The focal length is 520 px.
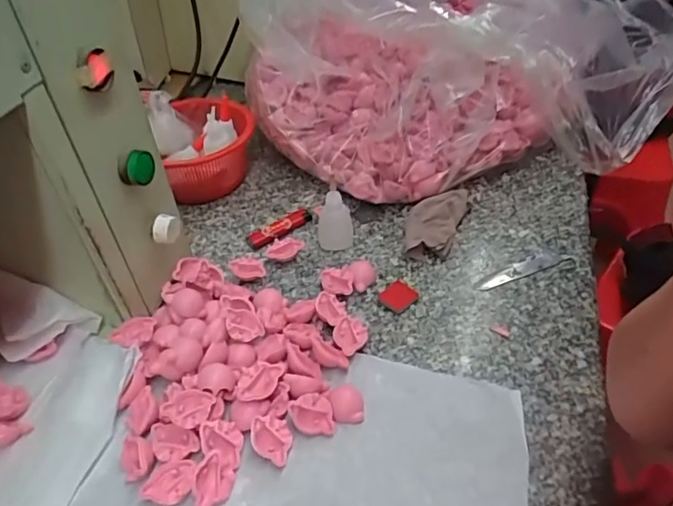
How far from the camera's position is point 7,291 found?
17.73 inches

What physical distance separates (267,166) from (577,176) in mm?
376

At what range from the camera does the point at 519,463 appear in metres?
0.366

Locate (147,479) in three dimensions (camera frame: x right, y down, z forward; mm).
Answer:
(-130, 156, 359)

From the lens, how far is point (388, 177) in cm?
57.3

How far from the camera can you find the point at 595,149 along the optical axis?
23.54 inches

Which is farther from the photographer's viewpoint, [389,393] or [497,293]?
[497,293]

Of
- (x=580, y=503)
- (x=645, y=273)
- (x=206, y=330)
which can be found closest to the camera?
(x=580, y=503)

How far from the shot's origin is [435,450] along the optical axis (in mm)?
377

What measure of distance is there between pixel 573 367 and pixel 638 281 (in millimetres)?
494

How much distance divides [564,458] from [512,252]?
21.4 cm

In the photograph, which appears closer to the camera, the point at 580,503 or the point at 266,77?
the point at 580,503

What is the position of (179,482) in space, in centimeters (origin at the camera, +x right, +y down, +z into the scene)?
(-10.7, 15.7, 35.5)

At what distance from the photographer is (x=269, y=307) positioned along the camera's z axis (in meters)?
0.471

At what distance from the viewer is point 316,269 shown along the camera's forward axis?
1.705 feet

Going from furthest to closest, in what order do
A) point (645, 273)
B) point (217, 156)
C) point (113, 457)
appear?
point (645, 273) → point (217, 156) → point (113, 457)

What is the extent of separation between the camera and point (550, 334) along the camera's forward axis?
448mm

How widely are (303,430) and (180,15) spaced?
0.643m

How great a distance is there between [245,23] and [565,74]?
37.9cm

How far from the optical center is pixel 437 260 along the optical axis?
1.701ft

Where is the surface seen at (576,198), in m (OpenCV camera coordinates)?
(0.268, -0.061, 0.581)

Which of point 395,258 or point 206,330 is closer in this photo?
point 206,330

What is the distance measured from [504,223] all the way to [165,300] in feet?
1.164
